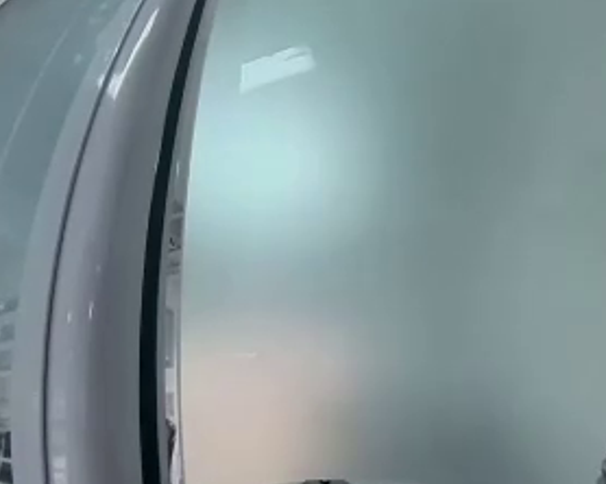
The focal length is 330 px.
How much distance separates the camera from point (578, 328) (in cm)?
57.6

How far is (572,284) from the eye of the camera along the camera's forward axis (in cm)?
60.6

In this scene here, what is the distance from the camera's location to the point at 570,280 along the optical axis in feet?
1.999

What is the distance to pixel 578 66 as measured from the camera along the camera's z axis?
0.711 meters
